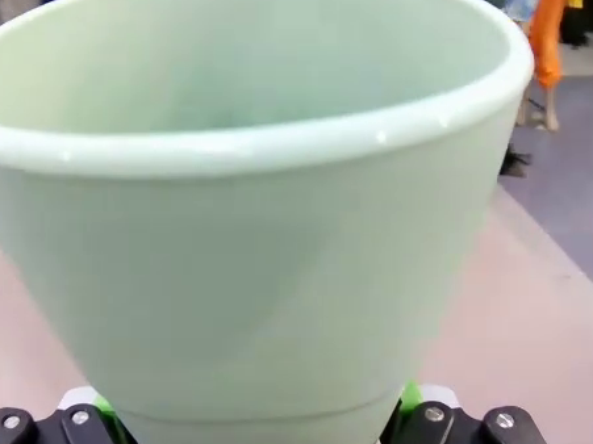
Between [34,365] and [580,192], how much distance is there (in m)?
2.396

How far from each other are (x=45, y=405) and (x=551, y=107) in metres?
3.001

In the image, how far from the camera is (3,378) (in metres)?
0.338

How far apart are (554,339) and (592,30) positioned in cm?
585.2

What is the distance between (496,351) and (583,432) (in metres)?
0.103

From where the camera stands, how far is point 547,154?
2383mm

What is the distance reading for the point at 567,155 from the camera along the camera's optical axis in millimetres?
2373

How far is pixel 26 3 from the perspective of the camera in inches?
122.73

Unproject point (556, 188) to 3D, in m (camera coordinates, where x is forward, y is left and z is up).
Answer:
(2.115, -1.289, 0.155)

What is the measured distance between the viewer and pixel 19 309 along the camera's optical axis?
403 millimetres

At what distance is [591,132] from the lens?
2.609m

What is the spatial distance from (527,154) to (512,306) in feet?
7.572

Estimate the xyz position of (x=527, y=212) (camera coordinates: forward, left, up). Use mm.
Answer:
(1971, -1039, 38)

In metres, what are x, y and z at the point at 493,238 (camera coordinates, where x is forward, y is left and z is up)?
(0.472, -0.207, -0.018)

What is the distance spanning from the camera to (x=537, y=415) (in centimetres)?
31.0

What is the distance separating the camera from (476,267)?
441 millimetres

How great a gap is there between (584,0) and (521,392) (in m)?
5.726

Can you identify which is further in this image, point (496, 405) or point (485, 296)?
point (485, 296)

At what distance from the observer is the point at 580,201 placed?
202.4 cm
